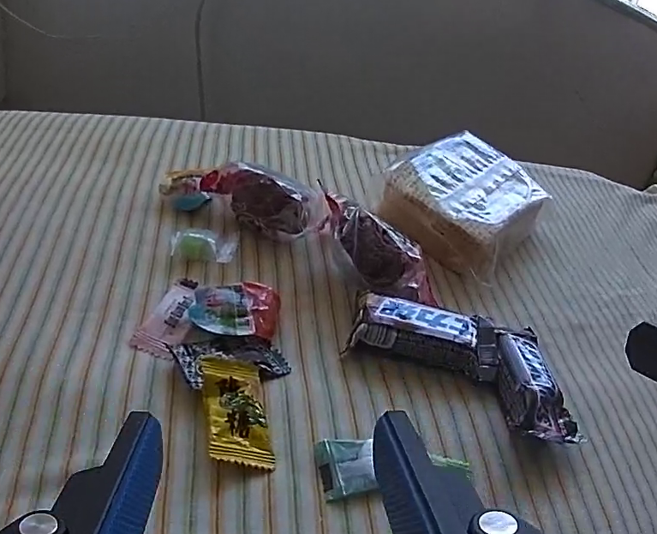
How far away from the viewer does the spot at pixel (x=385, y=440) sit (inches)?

The spot at pixel (x=385, y=440) is at a depth of 4.1 in.

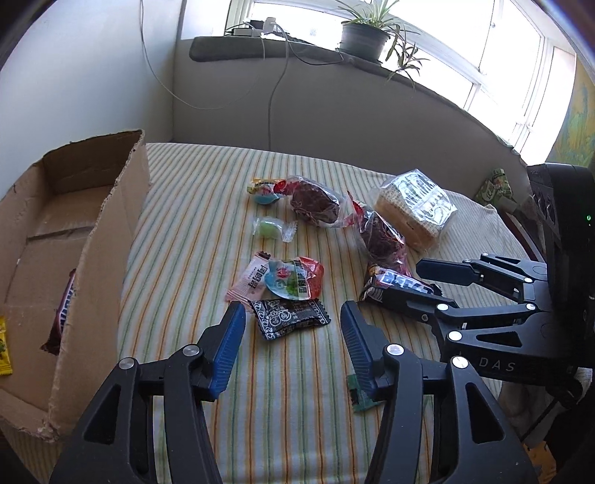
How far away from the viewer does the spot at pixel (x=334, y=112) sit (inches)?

The spot at pixel (x=334, y=112) is at a depth of 21.2 in.

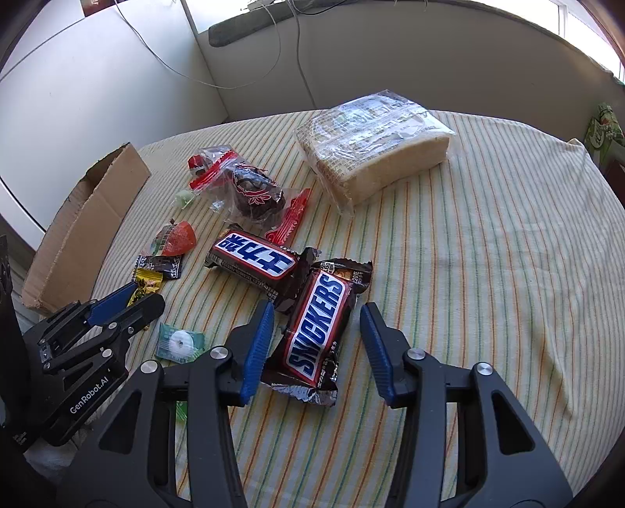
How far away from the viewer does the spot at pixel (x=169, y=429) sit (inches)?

The spot at pixel (x=169, y=429) is at a depth of 1.9 in.

